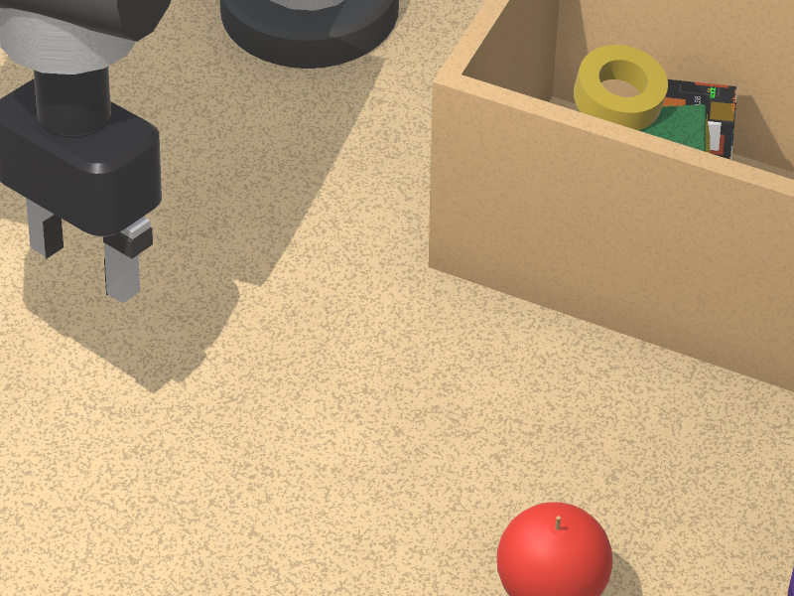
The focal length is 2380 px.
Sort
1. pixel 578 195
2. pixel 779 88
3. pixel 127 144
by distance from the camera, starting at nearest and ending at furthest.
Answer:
pixel 127 144 → pixel 578 195 → pixel 779 88

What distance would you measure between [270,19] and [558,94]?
214 millimetres

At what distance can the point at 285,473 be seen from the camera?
148.7 cm

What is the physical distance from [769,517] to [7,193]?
1.869 feet

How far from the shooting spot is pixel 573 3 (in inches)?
64.54

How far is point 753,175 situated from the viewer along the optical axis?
1.42m

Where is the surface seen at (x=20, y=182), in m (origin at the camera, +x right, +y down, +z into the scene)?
(-0.220, -0.067, 1.389)

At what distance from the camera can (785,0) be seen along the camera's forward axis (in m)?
1.56

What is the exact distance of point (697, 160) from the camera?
143.2 cm

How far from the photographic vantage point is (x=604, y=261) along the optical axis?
152.4 cm

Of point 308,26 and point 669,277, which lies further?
point 308,26

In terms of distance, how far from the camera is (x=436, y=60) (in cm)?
174.0

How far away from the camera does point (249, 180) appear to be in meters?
1.66

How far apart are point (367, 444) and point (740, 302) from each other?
0.25 m

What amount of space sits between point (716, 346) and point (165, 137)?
424mm

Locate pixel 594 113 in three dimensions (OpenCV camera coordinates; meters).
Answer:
(0.126, -0.118, 1.524)

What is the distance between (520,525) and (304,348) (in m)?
0.23

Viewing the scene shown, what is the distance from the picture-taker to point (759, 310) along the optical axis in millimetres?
1493

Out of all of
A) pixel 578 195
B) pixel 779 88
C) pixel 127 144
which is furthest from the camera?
pixel 779 88

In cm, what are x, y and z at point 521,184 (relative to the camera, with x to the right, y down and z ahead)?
(7.9, -7.2, 150.7)

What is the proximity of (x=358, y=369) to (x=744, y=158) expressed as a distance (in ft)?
1.08

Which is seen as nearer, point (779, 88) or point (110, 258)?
point (110, 258)

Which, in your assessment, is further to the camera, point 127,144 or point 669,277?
point 669,277
